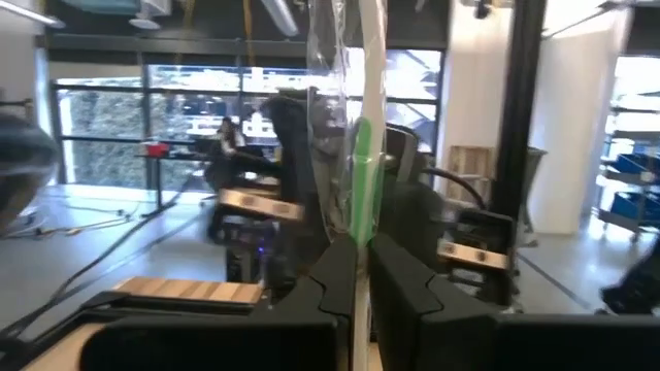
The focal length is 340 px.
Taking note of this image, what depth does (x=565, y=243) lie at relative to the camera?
3445mm

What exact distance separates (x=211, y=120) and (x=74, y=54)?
194.6cm

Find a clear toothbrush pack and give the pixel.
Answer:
(359, 155)

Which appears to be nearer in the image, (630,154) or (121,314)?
(121,314)

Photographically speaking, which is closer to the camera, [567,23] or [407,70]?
[567,23]

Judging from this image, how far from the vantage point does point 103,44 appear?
4122 millimetres

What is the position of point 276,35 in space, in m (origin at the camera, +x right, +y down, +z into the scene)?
(-0.655, -1.815, 3.938)

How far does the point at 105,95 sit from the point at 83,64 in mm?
476

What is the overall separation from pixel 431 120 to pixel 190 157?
3.029 m

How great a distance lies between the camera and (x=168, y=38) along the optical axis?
4.049 metres

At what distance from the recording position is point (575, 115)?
3.432 m

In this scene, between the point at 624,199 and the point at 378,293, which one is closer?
the point at 378,293

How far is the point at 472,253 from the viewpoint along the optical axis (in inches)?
7.65

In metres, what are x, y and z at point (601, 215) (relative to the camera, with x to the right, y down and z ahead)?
(2.904, 0.294, 3.555)

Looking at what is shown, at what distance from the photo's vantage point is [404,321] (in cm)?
6.5

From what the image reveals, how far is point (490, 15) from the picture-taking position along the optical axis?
3753 millimetres

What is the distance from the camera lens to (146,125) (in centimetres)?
424.1

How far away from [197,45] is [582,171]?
459.9 centimetres
